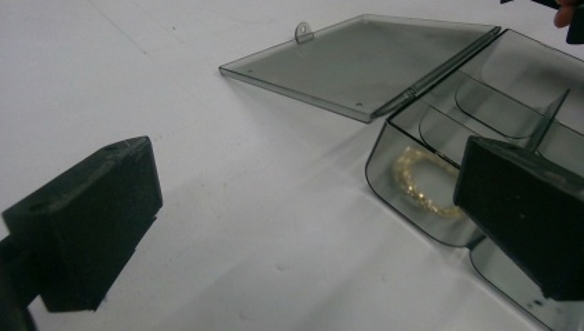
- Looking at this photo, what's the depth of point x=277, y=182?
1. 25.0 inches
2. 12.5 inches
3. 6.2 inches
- 3
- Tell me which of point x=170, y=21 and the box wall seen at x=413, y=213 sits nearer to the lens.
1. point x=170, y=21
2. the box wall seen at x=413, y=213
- 2
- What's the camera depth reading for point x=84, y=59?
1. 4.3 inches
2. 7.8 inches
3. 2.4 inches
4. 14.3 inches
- 2
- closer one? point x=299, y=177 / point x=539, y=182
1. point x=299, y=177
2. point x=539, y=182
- 2
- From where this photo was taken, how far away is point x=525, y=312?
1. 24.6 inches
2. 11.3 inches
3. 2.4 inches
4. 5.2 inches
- 4
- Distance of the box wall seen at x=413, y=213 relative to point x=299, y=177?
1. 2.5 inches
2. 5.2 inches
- 1
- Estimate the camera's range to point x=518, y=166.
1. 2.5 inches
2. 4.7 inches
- 1
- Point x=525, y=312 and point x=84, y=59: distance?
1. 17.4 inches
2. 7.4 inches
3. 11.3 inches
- 3
